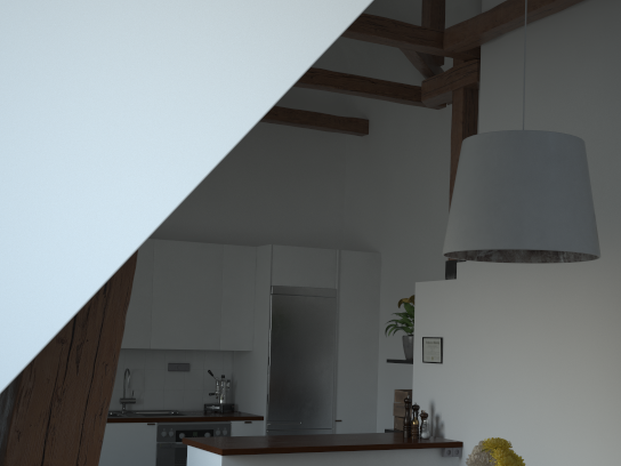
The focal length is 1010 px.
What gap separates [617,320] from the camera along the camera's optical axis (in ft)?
17.5

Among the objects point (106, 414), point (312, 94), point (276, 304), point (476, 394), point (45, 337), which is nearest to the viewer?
point (45, 337)

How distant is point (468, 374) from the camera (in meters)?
6.57

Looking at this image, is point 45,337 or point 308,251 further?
point 308,251

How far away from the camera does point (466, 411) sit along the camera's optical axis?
656 cm

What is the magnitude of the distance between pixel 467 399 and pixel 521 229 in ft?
8.86

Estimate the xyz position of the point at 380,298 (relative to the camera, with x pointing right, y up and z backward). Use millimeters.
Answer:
(628, -587, -9029)

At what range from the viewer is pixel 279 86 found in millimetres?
1286

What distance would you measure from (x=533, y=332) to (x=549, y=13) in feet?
6.15

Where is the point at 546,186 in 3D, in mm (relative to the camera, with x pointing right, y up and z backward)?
(974, 193, -4145)

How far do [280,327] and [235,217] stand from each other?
1272 millimetres

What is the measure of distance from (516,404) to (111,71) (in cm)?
525

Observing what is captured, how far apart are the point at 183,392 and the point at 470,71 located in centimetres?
394

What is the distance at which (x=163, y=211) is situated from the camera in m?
1.21

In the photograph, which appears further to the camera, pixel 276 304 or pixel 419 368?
pixel 276 304

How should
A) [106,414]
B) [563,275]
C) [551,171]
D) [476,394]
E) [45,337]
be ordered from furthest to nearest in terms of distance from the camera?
[476,394]
[563,275]
[551,171]
[106,414]
[45,337]

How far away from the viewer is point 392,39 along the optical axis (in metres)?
6.54

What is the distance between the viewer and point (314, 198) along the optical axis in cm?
968

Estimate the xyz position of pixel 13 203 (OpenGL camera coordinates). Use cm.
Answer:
(-32, 3, -114)

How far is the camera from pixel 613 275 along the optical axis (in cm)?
539

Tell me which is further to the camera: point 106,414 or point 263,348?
point 263,348

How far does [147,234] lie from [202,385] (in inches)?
315

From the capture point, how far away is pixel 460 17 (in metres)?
8.19
